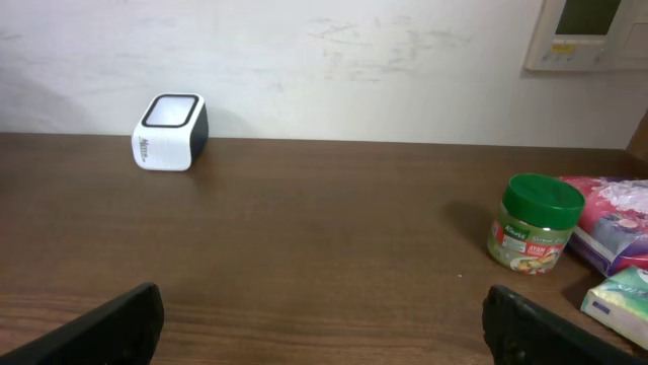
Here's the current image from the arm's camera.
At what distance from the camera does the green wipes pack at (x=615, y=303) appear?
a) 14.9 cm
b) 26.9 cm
b
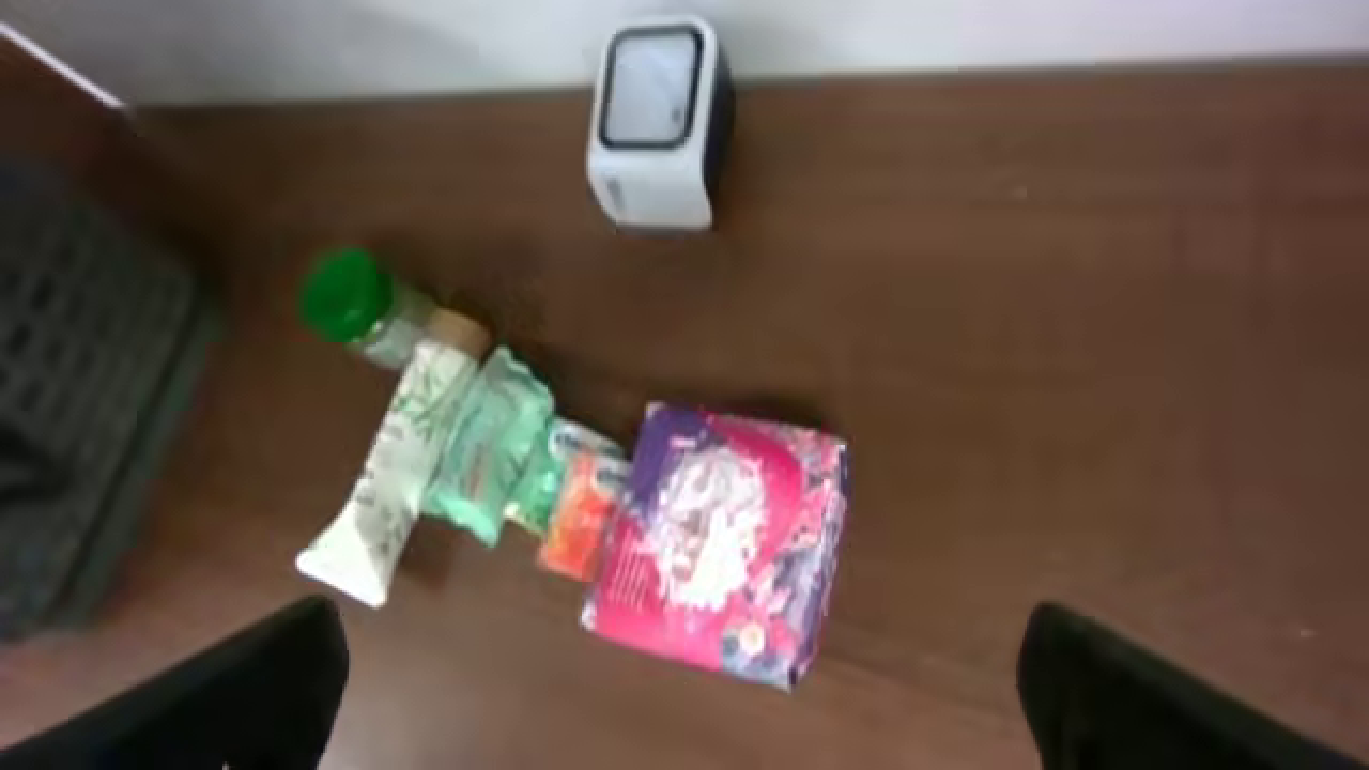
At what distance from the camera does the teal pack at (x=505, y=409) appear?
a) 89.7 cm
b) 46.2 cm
b
